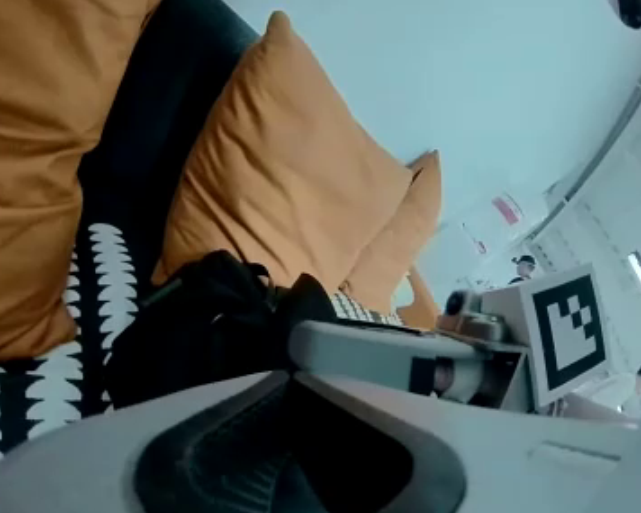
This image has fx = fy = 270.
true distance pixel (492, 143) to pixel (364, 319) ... 89.1 cm
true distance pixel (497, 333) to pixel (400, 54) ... 56.3 cm
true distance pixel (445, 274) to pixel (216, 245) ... 147.7 cm
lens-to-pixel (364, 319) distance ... 82.0 cm
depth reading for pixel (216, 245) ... 33.0 cm
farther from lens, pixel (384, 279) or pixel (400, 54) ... pixel (384, 279)
